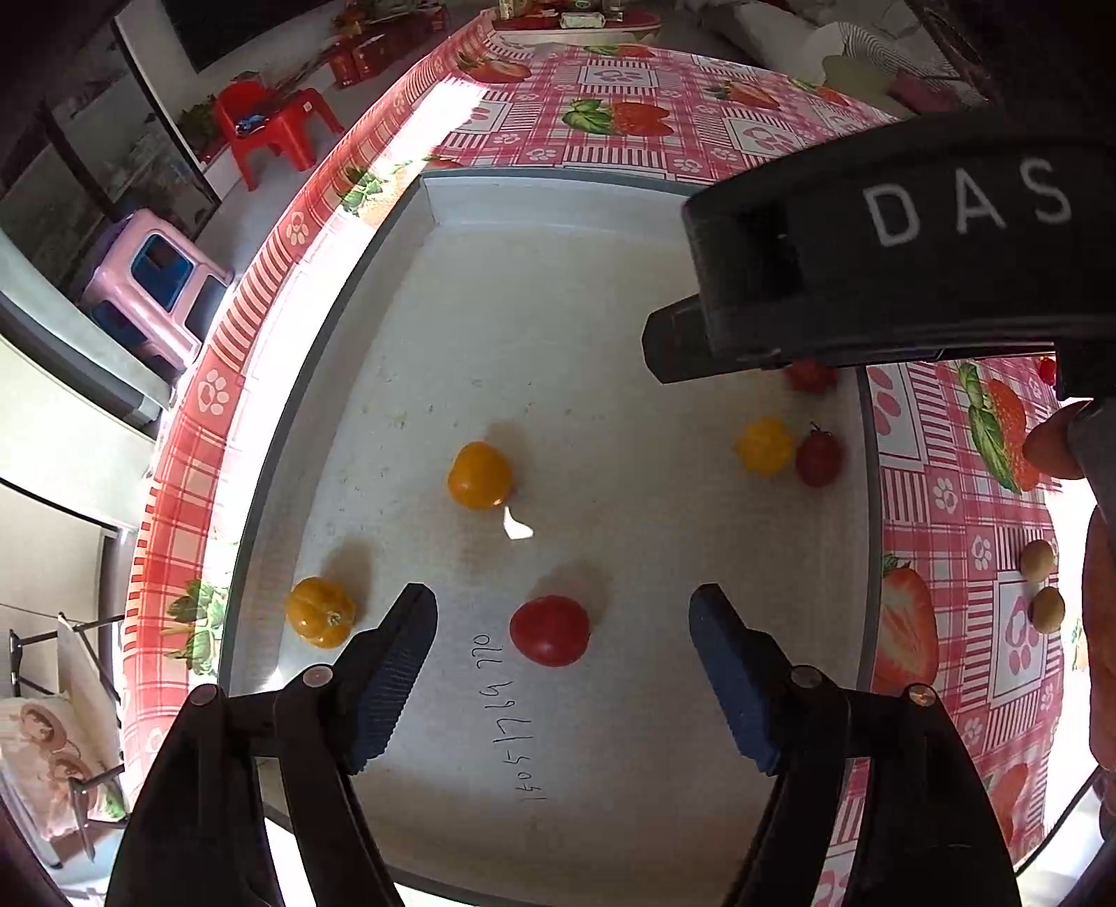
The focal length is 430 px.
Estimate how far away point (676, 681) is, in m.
0.129
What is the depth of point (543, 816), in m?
0.114
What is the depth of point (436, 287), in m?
0.186
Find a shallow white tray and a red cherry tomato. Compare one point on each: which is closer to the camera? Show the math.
Shallow white tray: pixel (494, 313), depth ≈ 17.8 cm
Red cherry tomato: pixel (548, 628), depth ≈ 12.0 cm
Compare the depths: 12.0 < 17.8
Answer: red cherry tomato
